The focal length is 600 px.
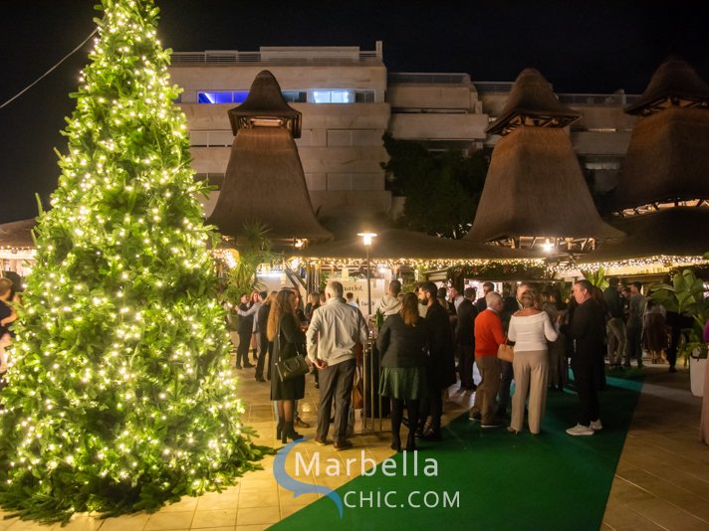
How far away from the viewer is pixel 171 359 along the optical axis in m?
5.09

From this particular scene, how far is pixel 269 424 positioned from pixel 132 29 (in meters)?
4.91

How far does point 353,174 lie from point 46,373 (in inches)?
1197

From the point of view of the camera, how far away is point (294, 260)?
16392 mm

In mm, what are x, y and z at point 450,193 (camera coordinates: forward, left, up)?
(28904, -4640, 3483)

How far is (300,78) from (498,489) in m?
33.1

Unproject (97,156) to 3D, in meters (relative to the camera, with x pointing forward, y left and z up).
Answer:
(5.17, 2.19, 0.93)

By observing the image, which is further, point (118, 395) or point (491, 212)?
point (491, 212)

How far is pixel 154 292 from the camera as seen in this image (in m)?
5.05

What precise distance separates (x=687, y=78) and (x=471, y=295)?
17876 millimetres

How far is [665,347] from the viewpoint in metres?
14.0

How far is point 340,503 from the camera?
4769 millimetres

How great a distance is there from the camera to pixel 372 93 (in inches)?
1403

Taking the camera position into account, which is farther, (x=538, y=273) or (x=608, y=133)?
(x=608, y=133)

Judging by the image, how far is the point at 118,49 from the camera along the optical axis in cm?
537

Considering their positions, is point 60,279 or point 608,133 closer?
point 60,279

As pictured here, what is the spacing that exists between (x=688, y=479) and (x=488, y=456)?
182 cm

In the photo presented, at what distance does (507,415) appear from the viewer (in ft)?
27.7

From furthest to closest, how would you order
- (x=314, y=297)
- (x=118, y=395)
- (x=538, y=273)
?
(x=538, y=273), (x=314, y=297), (x=118, y=395)

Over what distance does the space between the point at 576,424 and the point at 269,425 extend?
3967 millimetres

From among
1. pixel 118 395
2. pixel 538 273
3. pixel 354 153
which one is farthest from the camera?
pixel 354 153

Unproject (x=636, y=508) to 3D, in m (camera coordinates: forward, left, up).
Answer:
(4.61, -2.18, -1.88)

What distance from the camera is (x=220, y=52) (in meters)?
36.3
